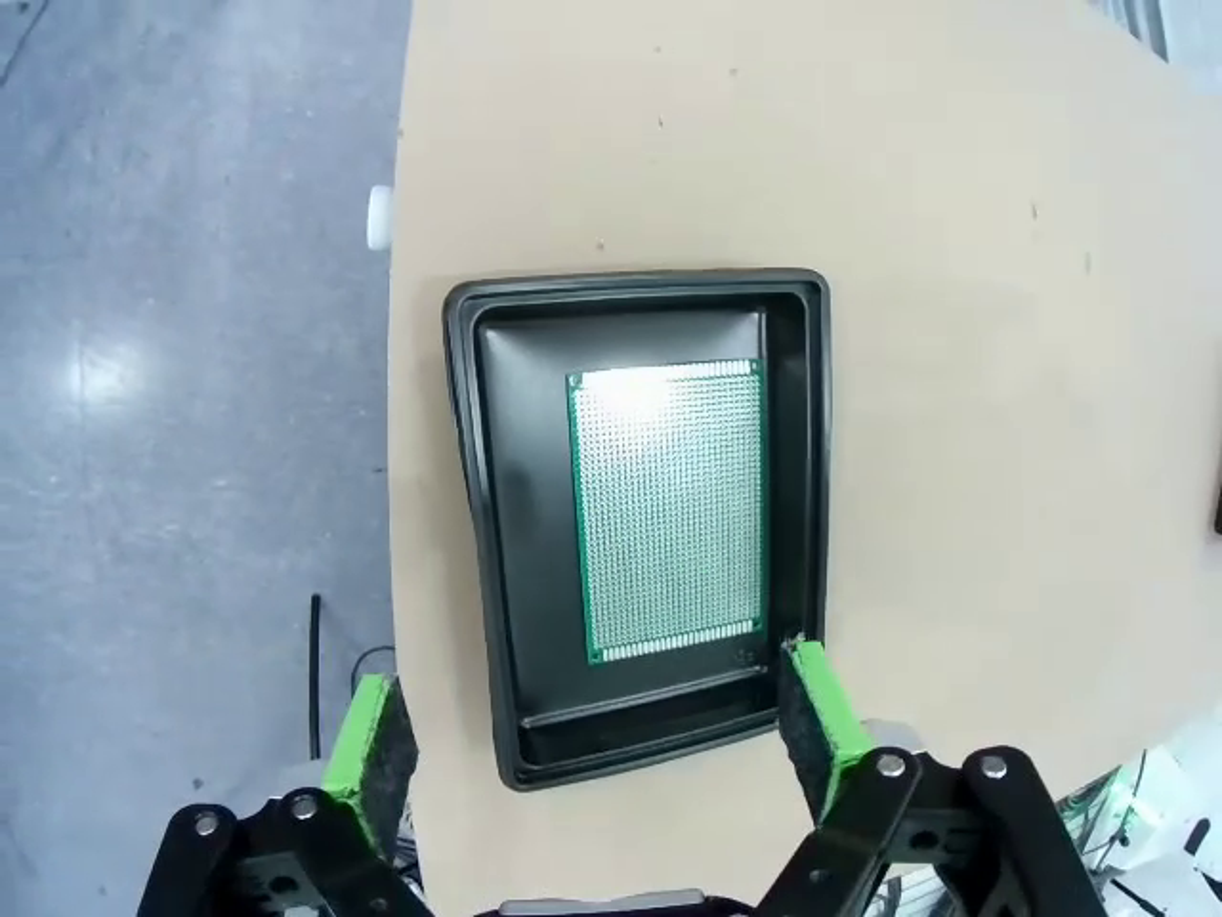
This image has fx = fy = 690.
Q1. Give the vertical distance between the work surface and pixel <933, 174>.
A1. It's 0.000m up.

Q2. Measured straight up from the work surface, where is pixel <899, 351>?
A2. Its height is 0.000m.

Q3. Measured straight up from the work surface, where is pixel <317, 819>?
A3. It's 0.163m up.

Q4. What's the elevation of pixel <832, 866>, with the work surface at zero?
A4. Its height is 0.197m.

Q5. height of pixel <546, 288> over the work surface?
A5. Its height is 0.028m.

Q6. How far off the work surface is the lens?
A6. The camera is at 0.249m.

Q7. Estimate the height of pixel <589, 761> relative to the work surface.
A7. Its height is 0.027m.

